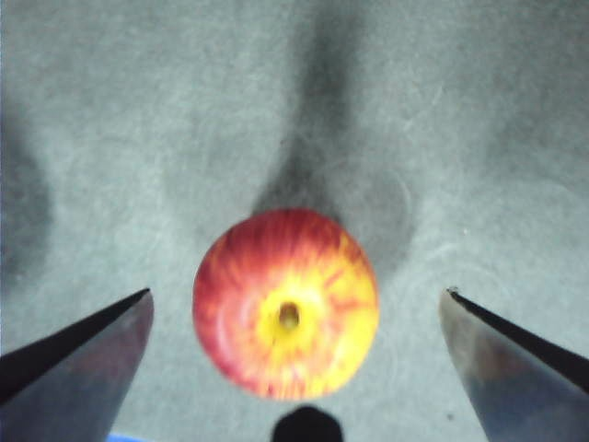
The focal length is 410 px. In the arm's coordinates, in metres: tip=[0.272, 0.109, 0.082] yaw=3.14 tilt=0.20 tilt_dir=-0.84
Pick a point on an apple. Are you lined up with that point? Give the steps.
Apple: at (286, 302)
Going straight down, the gripper lands at: (305, 286)
Gap right in the image ≈ -0.007 m
Gap up in the image ≈ -0.008 m
Image right, in the arm's axes = (cos(yaw), sin(yaw)) = (cos(3.14), sin(3.14)) = (-1.000, 0.002)
Image up, in the arm's axes = (-sin(yaw), cos(yaw)) = (-0.002, -1.000)
Move = gap right * image right + gap up * image up = -0.007 * (-1.000, 0.002) + (-0.008) * (-0.002, -1.000) = (0.007, 0.008) m
New position = tip + move = (0.272, 0.109) + (0.007, 0.008) = (0.279, 0.117) m
Distance to move = sqrt(0.007^2 + 0.008^2) = 0.011 m
Lined up (within 0.02 m)? 0.011 < 0.02, so yes
